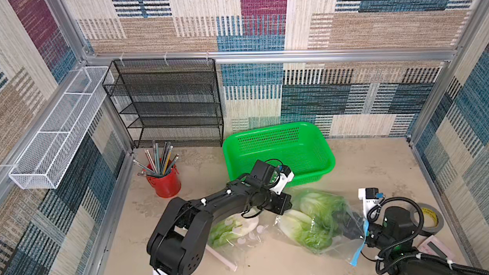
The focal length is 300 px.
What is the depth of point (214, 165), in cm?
116.4
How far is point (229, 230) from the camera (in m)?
0.862
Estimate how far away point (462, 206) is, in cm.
98.3
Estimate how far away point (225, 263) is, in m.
0.835
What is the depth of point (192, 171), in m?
1.147
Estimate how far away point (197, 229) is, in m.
0.545
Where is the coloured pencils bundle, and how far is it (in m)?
(165, 164), 1.024 m
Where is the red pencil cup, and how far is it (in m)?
(168, 186), 1.060 m
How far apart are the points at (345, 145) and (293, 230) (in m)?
0.492
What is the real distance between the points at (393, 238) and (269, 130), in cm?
61.1
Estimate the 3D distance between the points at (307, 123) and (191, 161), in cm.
47.8
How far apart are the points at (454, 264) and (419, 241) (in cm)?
43.1
